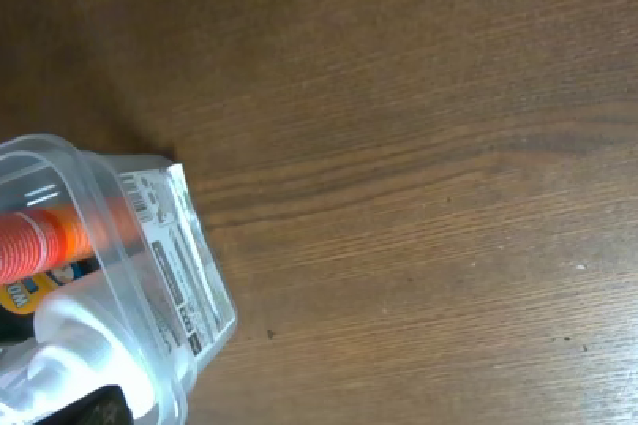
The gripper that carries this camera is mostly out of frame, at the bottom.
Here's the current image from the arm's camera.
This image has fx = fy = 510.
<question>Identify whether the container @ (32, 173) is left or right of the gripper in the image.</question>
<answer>left</answer>
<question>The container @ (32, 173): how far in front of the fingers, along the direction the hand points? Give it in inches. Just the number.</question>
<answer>5.0</answer>
